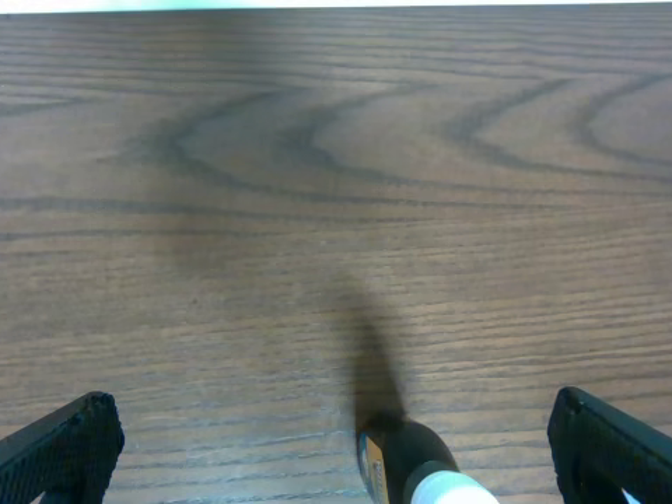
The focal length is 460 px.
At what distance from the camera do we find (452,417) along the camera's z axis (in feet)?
0.904

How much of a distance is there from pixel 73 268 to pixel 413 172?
22.1cm

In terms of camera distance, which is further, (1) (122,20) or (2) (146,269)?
(1) (122,20)

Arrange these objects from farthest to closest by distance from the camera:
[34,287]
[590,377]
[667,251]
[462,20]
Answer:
[462,20]
[667,251]
[590,377]
[34,287]

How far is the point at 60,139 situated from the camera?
279mm

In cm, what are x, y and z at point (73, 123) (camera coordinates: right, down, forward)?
(-16.7, -8.1, 28.2)

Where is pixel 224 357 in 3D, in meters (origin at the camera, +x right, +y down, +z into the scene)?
(-0.065, 0.062, 0.263)

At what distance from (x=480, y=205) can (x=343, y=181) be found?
95 millimetres

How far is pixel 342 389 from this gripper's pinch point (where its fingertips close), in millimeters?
181

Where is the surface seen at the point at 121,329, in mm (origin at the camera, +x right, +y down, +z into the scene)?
(-124, 45, 258)

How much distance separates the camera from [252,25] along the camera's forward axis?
1.043 feet

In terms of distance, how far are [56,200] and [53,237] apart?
2.3 cm

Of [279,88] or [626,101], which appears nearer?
[279,88]

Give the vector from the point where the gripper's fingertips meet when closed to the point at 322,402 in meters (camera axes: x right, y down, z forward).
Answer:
(-0.004, 0.054, 0.171)

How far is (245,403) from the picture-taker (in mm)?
259

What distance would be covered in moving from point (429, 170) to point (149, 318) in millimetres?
203

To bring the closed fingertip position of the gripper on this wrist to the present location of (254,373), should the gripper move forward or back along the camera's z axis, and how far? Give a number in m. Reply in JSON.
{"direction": "forward", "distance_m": 0.169}

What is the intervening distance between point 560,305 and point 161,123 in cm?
28.7

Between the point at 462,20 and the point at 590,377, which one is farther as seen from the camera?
the point at 462,20

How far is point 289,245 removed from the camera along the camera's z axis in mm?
284

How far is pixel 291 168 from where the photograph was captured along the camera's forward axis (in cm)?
29.7

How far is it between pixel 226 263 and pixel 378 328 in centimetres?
10.1

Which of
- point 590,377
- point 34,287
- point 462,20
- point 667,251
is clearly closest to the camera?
point 34,287

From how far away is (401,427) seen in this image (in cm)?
23.7

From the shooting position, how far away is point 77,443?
0.260 ft

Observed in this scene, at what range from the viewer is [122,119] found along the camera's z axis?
288mm

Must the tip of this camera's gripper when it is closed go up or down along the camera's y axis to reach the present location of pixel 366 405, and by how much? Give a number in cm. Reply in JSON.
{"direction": "down", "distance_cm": 5.7}
